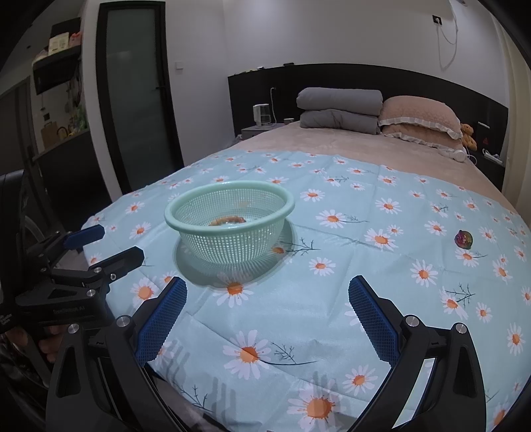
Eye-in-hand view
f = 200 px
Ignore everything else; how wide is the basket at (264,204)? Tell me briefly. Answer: For the basket at (264,204), the width is 0.146 m.
